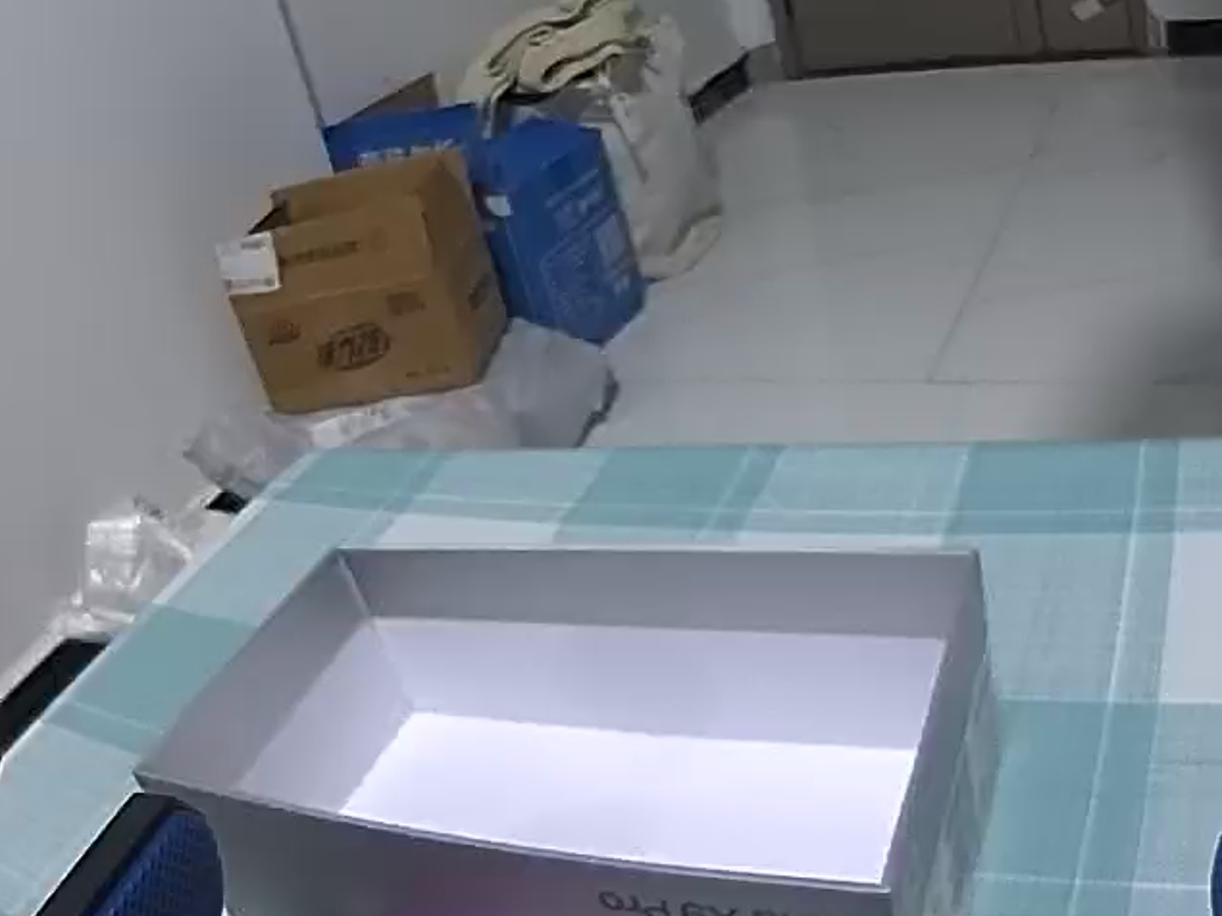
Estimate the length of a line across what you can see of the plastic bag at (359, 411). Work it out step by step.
Physical size ≈ 48.3 cm
Edge pixels: (200, 436), (611, 374)
Size in pixels = √((611 − 200)² + (436 − 374)²) = 416 px
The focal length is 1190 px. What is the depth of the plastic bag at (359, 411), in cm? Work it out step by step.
Depth = focal length × physical size / size in pixels = 1190 × 48.3 / 416 = 138.2 cm
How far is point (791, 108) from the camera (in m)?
2.437
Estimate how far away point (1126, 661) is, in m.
0.302
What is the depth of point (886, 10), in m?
2.496
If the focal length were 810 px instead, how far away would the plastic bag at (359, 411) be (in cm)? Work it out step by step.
Depth = focal length × physical size / size in pixels = 810 × 48.3 / 416 = 94.0 cm
